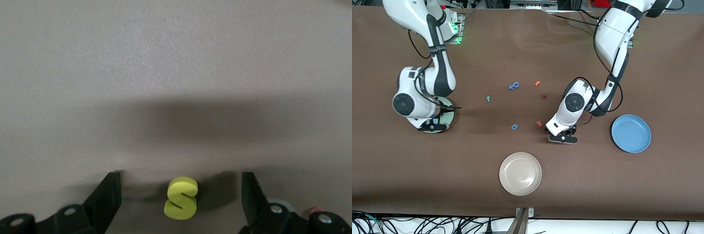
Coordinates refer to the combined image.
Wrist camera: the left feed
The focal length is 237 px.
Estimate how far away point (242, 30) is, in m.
0.157
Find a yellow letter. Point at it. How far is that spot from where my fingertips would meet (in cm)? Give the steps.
Where the fingertips would meet: at (181, 179), depth ≈ 16.4 cm
Yellow letter: at (181, 198), depth ≈ 15.2 cm
Forward = object depth - fingertip depth = 15.2 - 16.4 = -1.2 cm
Right of the fingertips ≈ 0.1 cm
Down from the fingertips ≈ 0.8 cm
Distance = √(forward² + right² + down²) = √((-1.2)² + 0.1² + 0.8²) = 1.4 cm
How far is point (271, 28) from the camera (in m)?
0.158
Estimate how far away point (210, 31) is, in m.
0.156
